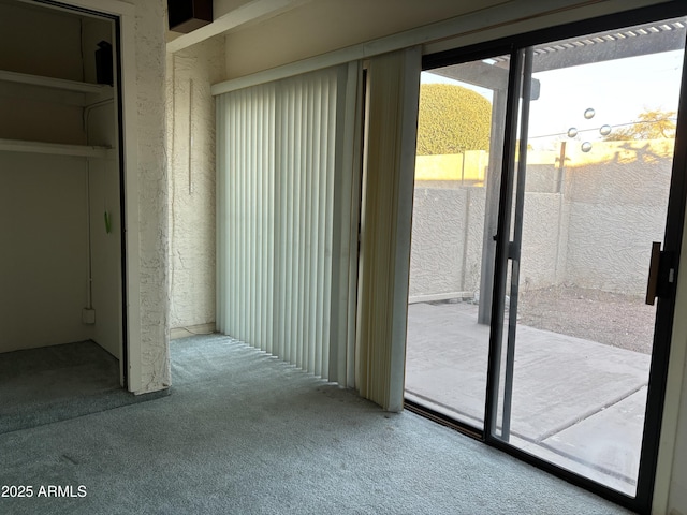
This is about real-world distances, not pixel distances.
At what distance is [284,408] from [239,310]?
1402mm

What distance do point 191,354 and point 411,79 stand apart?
8.35 ft

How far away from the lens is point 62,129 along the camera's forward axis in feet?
12.3

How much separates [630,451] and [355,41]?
8.49 ft

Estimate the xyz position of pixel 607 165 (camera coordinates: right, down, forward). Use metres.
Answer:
(1.14, -0.40, 2.20)

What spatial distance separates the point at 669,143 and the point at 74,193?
378 centimetres

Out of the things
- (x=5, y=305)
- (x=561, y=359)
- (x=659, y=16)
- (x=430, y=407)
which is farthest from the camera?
(x=5, y=305)

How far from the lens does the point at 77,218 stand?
12.7ft

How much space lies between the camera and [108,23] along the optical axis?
11.2 ft

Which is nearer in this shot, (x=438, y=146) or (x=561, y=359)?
(x=561, y=359)

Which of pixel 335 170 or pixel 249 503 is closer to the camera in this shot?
pixel 249 503

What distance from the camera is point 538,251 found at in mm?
2463

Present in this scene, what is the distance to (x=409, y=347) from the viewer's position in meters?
3.78

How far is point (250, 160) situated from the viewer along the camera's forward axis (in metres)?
3.92

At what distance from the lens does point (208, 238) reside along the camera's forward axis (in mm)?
4426

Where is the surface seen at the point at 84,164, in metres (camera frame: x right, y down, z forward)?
(-1.95, -0.70, 3.83)

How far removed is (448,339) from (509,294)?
1.20 m

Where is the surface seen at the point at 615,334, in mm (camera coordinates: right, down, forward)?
(1197, 338, 2242)

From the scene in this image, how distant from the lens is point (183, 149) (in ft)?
13.7

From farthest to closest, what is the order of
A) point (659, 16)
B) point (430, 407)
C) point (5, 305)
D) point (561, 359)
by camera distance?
point (5, 305) > point (430, 407) > point (561, 359) > point (659, 16)

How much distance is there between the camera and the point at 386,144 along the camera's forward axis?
9.44ft

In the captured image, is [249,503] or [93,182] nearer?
[249,503]

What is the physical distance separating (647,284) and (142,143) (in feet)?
8.70
